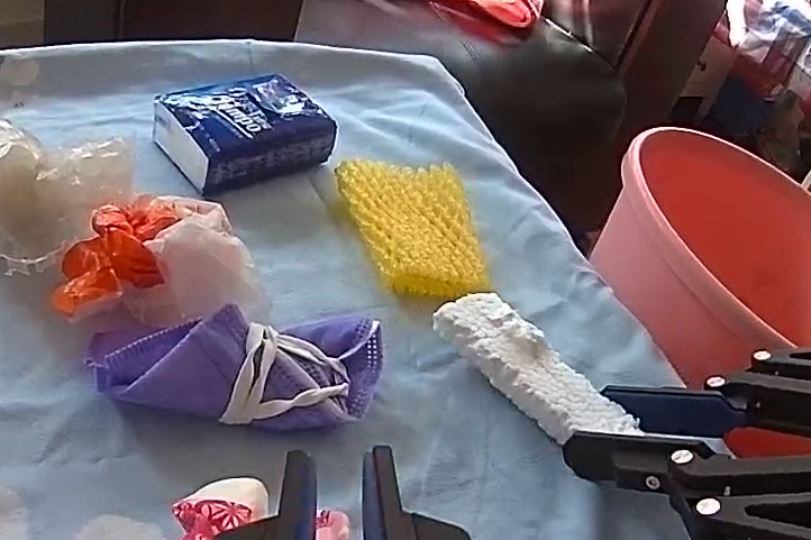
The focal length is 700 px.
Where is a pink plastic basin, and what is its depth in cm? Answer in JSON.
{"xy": [725, 257], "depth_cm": 47.1}
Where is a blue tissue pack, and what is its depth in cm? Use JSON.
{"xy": [244, 130], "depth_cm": 30.8}
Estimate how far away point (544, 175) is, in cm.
96.4
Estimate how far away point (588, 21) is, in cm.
98.5
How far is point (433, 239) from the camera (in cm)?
30.4
